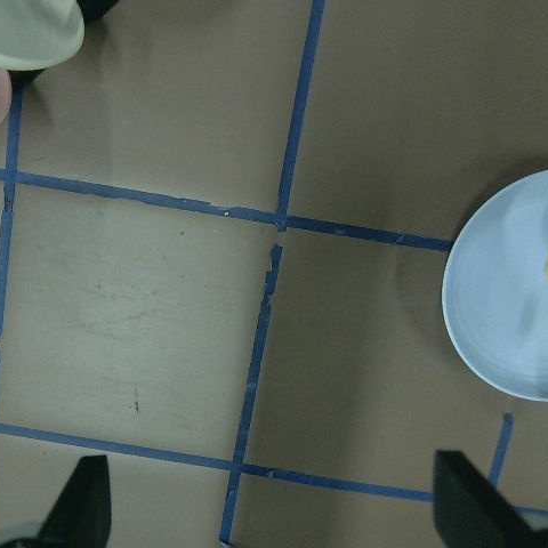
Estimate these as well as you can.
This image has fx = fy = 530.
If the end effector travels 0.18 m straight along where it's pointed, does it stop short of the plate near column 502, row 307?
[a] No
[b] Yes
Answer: [b] Yes
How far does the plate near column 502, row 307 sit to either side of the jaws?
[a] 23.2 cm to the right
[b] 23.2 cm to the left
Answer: [a] 23.2 cm to the right
